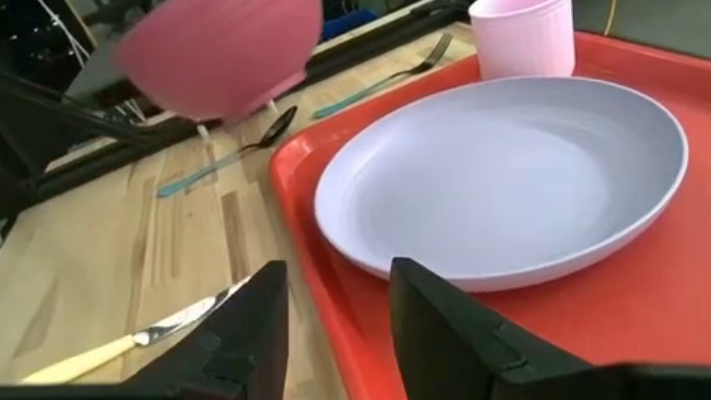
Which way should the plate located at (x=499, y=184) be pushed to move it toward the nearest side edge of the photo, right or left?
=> right
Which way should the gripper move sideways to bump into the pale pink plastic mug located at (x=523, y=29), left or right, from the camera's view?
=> right
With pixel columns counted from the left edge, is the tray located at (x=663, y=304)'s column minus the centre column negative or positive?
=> positive
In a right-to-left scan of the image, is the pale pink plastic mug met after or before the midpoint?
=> before
